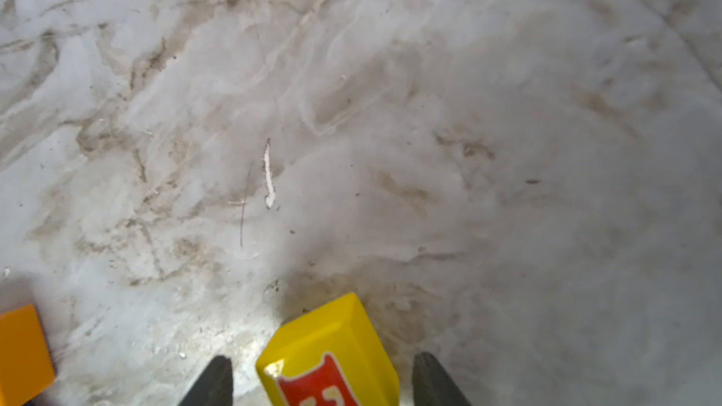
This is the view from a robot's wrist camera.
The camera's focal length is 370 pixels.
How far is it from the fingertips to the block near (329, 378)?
0.3 inches.
